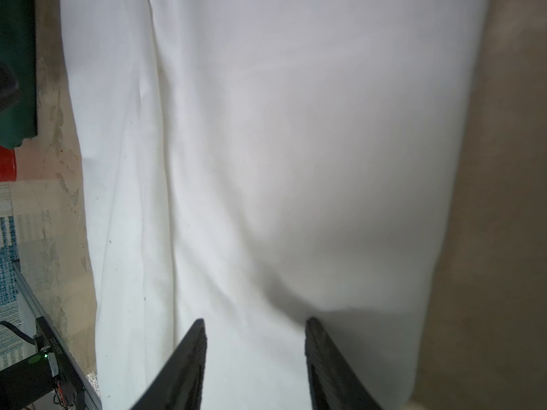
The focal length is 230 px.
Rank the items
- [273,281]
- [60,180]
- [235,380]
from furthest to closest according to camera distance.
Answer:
[60,180] > [235,380] > [273,281]

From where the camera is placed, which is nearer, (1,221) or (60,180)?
(60,180)

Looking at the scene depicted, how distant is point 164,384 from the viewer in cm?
6.1

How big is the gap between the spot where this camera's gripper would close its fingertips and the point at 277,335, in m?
0.026

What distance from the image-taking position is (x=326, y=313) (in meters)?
0.101

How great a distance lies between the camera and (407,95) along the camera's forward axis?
0.074 meters

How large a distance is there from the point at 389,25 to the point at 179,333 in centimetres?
18.4

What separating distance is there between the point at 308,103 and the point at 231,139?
38 millimetres

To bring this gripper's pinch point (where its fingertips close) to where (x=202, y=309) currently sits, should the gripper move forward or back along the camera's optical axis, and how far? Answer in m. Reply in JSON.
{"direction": "forward", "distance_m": 0.043}

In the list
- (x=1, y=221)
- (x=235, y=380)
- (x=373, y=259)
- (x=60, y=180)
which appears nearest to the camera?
(x=373, y=259)

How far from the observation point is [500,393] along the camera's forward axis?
0.249ft

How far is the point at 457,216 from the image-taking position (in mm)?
75

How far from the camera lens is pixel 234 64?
0.100m

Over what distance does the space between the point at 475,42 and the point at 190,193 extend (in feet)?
0.399

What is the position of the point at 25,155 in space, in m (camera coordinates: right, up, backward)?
(-0.392, 0.072, -0.332)

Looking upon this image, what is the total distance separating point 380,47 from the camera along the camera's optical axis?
75 millimetres

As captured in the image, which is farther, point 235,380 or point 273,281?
point 235,380

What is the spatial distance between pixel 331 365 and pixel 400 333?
33mm

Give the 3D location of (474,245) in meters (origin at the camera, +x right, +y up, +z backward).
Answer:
(0.060, -0.011, -0.074)

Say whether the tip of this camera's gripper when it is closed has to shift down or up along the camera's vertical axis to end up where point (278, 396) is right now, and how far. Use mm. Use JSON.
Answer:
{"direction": "down", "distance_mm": 44}

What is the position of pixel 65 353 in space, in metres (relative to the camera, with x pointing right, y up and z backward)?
(-0.334, -0.223, -0.344)

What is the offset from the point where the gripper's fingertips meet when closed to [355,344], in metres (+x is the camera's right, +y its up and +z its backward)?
(0.041, -0.003, -0.002)

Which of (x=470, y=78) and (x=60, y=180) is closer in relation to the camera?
(x=470, y=78)

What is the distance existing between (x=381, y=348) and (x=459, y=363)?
23 mm

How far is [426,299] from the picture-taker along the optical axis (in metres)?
0.082

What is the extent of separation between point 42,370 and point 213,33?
520mm

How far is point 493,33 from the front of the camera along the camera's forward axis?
0.064m
